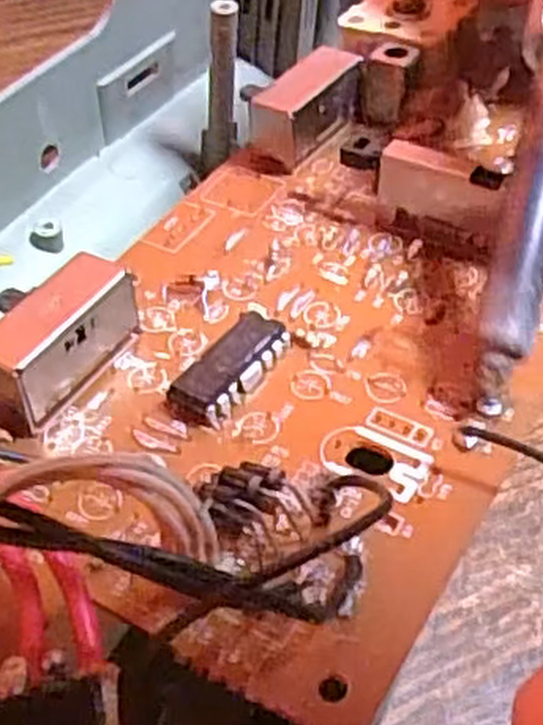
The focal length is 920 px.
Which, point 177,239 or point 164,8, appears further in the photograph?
point 164,8

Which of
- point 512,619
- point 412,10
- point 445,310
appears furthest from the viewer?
point 412,10

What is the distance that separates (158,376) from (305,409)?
0.02 meters

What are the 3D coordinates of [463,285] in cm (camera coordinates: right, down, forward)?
(2.9, -1.2, 14.1)

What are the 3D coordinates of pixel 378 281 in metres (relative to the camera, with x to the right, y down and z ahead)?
(0.016, -0.012, 0.141)

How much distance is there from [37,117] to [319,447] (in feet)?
0.38

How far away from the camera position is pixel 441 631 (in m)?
0.10

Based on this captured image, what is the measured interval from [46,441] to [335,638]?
4.6 centimetres

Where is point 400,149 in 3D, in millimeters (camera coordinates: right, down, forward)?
(20, -33, 143)

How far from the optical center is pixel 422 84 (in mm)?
169

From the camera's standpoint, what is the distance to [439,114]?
0.17 meters

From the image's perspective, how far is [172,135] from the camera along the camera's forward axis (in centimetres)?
23.4

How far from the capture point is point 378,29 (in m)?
0.17

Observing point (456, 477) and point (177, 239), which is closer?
point (456, 477)

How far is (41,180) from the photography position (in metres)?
0.21

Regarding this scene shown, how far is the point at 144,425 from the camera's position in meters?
0.12

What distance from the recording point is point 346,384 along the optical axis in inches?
4.98

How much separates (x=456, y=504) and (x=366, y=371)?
0.080 feet

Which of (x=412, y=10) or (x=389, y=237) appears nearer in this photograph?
(x=389, y=237)

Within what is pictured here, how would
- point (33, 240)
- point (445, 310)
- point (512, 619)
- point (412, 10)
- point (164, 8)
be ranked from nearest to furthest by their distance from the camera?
point (512, 619), point (445, 310), point (412, 10), point (33, 240), point (164, 8)

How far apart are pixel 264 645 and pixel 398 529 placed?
22 millimetres

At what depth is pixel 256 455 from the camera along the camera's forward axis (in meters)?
0.12
